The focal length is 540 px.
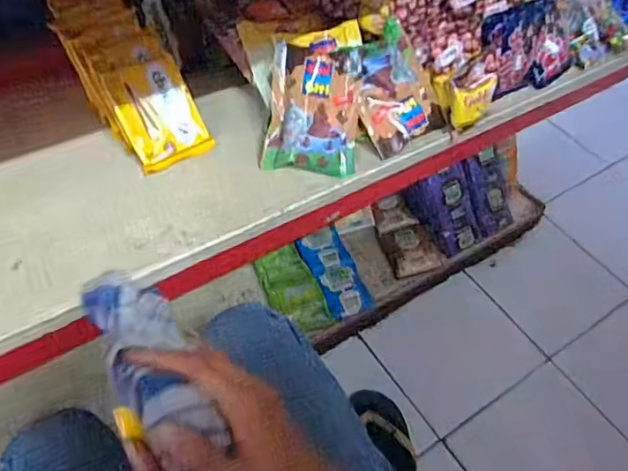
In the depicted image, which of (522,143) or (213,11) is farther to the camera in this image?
(522,143)

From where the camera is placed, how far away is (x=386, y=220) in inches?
44.99

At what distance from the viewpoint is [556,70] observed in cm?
81.1

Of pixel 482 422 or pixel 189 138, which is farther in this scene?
pixel 482 422

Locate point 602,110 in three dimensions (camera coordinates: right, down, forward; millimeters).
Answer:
(798, -345, 1465)

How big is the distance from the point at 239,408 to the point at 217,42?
52.5 centimetres

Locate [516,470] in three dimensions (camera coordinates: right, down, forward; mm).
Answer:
(352, 409, 926)

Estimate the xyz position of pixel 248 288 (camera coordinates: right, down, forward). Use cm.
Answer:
(-12.9, 10.5, 106.2)

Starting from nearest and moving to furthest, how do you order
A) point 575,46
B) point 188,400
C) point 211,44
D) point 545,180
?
point 188,400
point 211,44
point 575,46
point 545,180

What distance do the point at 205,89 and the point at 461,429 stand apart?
72.1 cm

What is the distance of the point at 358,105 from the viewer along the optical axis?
678 mm

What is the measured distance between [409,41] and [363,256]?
52.4cm

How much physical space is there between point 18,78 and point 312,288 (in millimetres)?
588

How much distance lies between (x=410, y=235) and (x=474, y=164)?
20.0cm

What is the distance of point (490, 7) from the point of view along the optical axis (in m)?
0.707

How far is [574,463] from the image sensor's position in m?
0.934

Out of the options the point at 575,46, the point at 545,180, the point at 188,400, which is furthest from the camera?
the point at 545,180

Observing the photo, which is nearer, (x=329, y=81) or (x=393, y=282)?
(x=329, y=81)

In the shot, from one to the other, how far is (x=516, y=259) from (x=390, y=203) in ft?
1.107

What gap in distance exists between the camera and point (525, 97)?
80.9cm

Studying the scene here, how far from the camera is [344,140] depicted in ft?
2.223

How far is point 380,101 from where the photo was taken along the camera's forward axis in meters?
0.686

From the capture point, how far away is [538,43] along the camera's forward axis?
0.766 m
